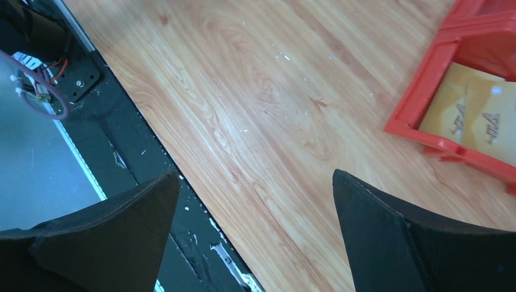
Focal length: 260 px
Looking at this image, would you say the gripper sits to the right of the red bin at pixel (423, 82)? No.
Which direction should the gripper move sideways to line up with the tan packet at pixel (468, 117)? Right.
